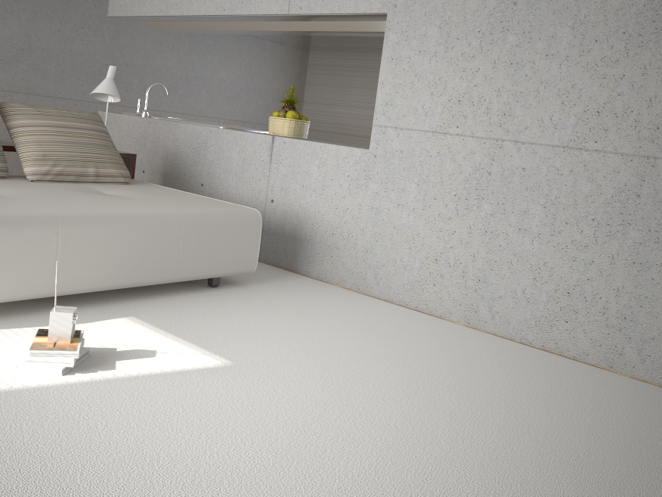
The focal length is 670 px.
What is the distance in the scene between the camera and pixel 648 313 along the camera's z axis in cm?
360

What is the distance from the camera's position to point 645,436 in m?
2.89

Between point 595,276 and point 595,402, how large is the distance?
0.81m

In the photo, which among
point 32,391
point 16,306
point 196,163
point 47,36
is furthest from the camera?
point 47,36

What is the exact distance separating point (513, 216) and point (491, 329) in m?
0.71

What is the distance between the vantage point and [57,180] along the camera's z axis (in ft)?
14.9

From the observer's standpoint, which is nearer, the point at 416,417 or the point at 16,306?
the point at 416,417

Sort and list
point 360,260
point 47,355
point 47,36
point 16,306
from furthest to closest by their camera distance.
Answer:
point 47,36 → point 360,260 → point 16,306 → point 47,355

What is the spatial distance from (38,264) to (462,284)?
247cm

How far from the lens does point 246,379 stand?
9.65ft

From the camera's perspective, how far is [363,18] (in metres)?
4.82

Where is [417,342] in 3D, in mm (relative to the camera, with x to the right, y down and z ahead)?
(485, 522, 3793)

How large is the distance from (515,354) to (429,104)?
167 centimetres

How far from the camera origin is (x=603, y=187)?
3.69m

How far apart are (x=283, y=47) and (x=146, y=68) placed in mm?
2434

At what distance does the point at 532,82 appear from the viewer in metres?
3.90

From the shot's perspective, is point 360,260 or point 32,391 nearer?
point 32,391

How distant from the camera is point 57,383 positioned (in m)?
2.65

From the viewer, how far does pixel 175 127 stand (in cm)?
599

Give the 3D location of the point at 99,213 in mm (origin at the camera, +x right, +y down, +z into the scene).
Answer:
(-1240, -187, 3580)

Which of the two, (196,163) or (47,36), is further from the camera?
(47,36)

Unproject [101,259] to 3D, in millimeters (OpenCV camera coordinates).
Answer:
(-1227, 59, 3597)

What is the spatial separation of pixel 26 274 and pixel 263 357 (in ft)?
4.04
